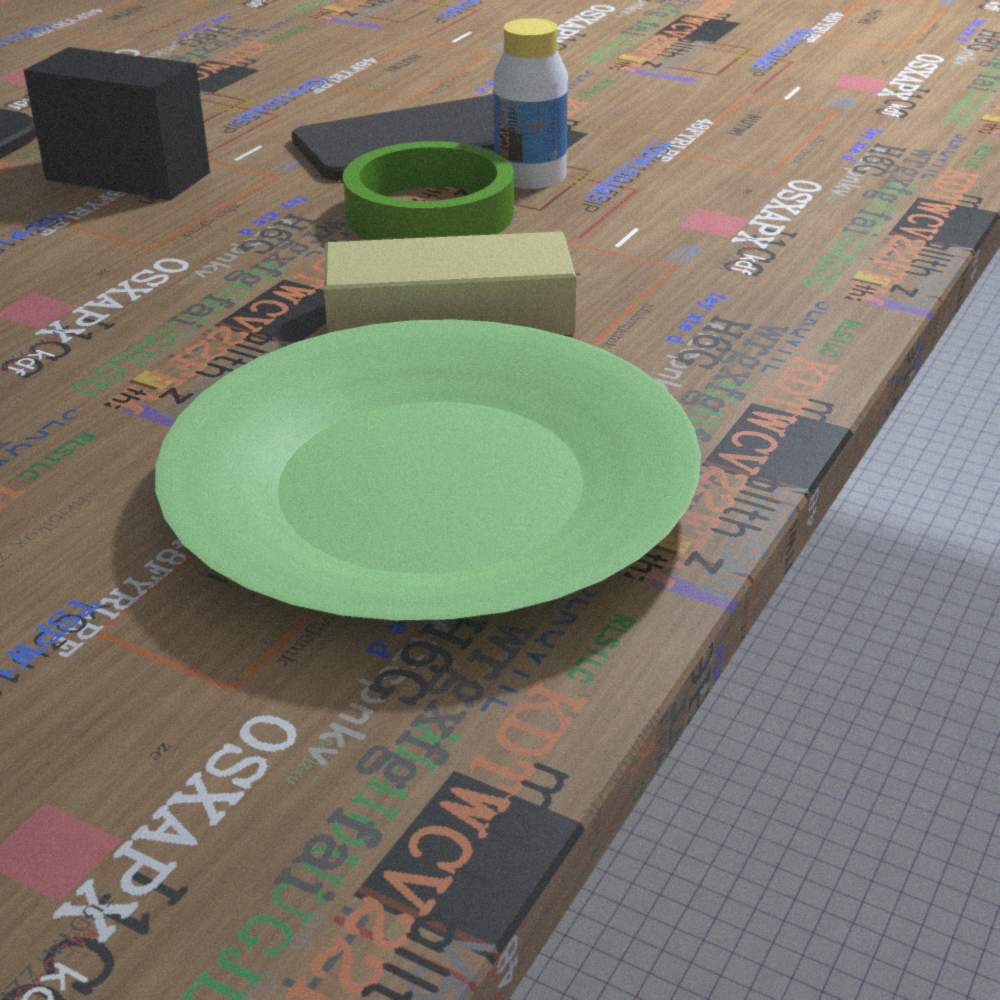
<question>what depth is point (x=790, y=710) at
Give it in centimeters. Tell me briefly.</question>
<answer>Roughly 164.6 centimeters from the viewpoint.</answer>
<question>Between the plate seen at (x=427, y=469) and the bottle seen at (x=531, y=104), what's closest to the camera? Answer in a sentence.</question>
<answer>Pretty sure it's the plate.</answer>
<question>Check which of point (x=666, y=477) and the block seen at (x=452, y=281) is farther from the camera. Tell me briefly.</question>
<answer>Looks like the block seen at (x=452, y=281).</answer>
